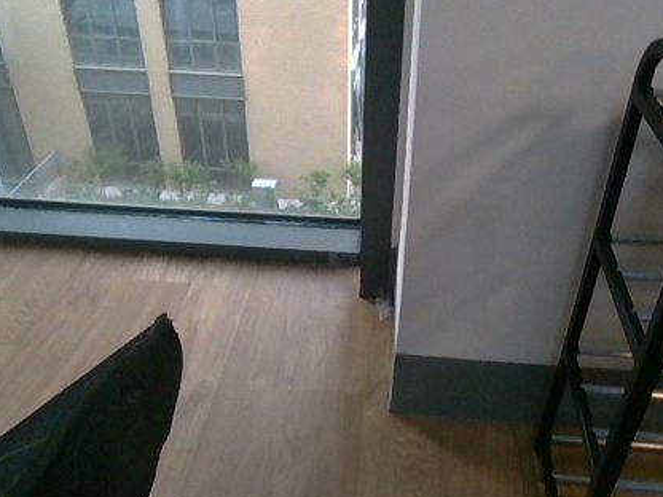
What distance separates the point at (622, 26) from the camera?
Options: 1.08m | 0.50m | 2.37m | 5.18m
-> 0.50m
The point at (622, 26) to the point at (646, 64), how far?
Options: 0.41m | 0.21m | 0.11m | 0.05m
-> 0.05m
What depth would a depth sensor at the camera report for the point at (236, 319)?
Options: 0.74m | 0.51m | 1.05m
-> 1.05m
Distance of the point at (646, 64) from the lens?
Options: 0.46m | 1.72m | 0.72m | 1.11m
-> 0.46m
